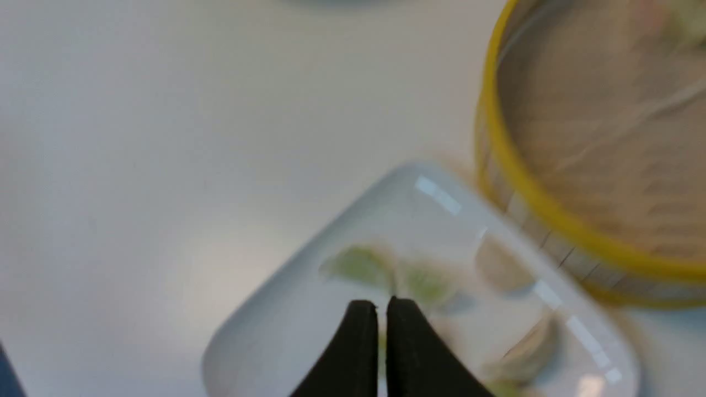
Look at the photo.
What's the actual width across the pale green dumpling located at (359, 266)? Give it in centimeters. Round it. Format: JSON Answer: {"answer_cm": 3}
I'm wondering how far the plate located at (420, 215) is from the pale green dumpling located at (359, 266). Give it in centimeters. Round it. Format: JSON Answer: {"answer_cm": 6}
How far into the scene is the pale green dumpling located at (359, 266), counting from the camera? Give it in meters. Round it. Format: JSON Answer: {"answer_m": 0.40}
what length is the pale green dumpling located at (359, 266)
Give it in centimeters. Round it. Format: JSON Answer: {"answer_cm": 5}
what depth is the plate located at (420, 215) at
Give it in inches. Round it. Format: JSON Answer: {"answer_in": 16}
